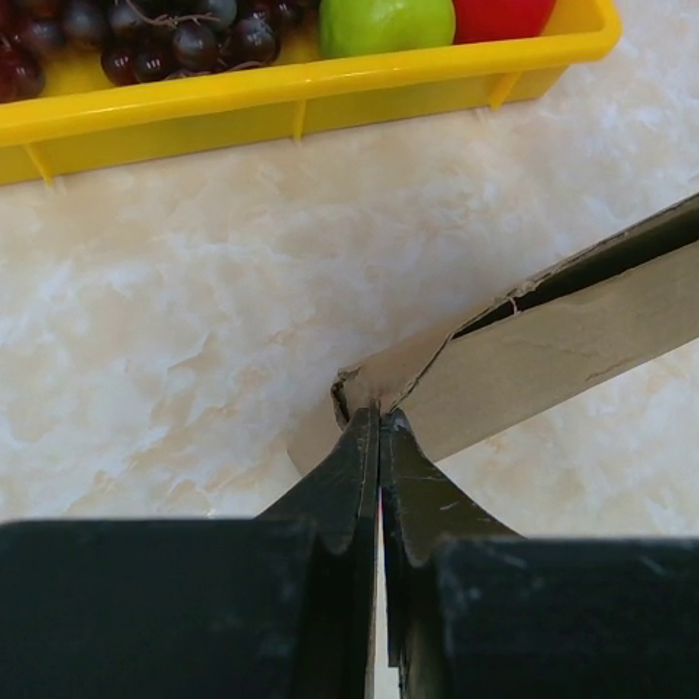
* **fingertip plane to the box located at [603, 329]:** 3.5 cm
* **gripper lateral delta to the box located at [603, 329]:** Right by 6.8 cm
